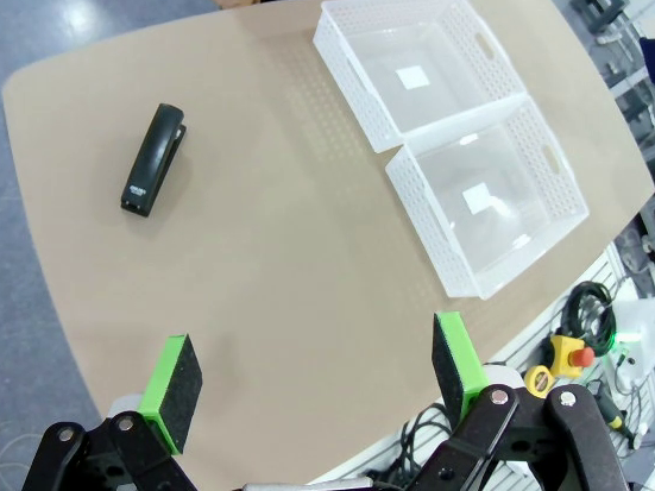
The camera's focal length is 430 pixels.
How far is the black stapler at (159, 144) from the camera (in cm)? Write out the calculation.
Physical size ≈ 11.9 cm
Opposite edges: (131, 211), (176, 108)
Size in pixels = √((176 - 131)² + (211 - 108)²) = 112 px
Distance = focal length × physical size / size in pixels = 430 × 11.9 / 112 = 45.7 cm
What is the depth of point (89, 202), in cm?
44.9
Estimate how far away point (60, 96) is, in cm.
47.3
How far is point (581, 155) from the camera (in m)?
0.704
